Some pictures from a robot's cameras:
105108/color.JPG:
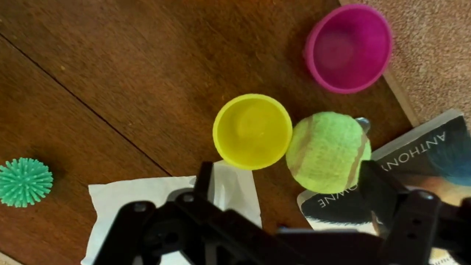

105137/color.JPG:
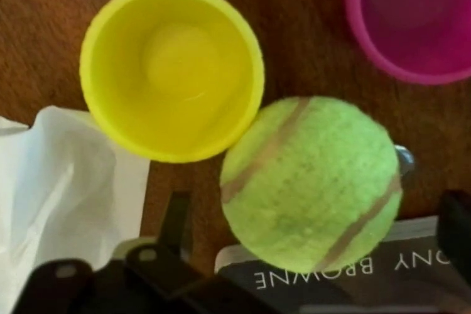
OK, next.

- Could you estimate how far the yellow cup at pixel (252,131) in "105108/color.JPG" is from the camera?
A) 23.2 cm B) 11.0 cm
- A) 23.2 cm
